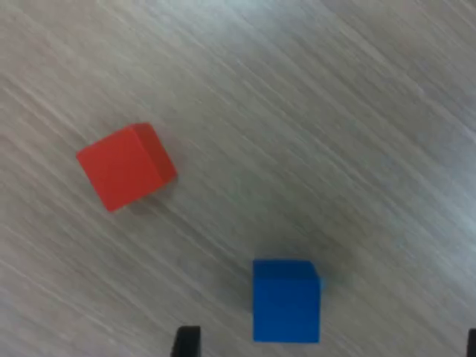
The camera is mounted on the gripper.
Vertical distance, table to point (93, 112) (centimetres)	0.0
